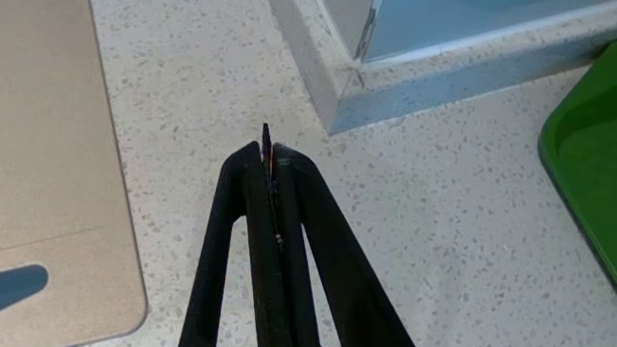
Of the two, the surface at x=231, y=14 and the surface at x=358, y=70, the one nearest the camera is the surface at x=358, y=70.
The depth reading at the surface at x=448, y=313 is 33.3 centimetres.
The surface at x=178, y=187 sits 34.0 centimetres from the camera.
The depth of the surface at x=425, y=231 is 35.2 centimetres.
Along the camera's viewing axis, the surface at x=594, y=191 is 37.7 centimetres out.
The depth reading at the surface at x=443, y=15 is 34.0 centimetres.
